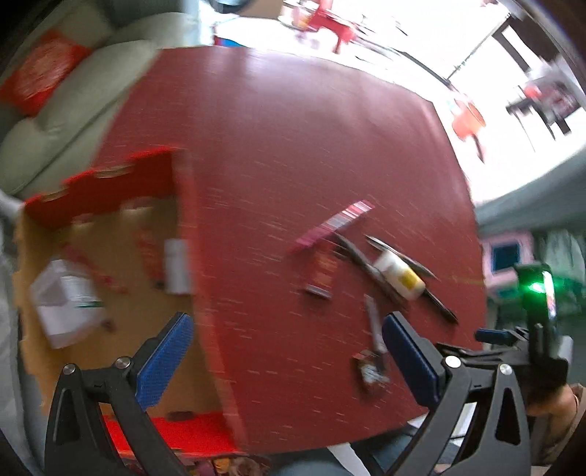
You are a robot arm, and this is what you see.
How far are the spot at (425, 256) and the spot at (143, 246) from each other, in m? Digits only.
0.403

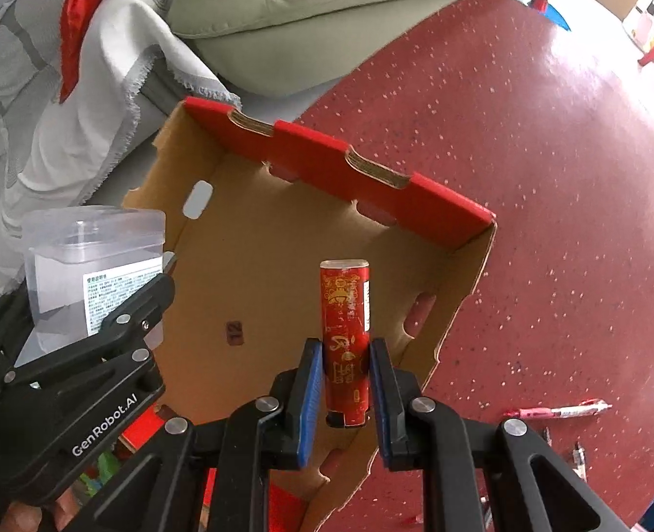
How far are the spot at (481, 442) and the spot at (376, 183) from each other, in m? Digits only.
0.150

